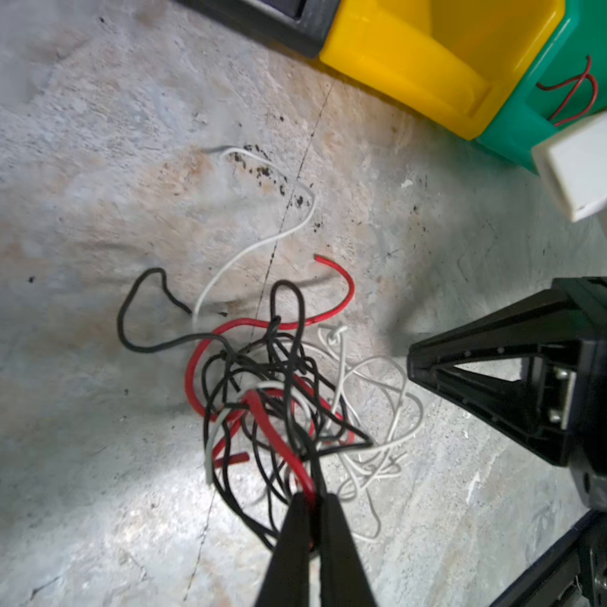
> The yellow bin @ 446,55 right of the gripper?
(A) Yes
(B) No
A
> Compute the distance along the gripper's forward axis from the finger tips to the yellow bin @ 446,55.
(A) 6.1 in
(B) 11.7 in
A
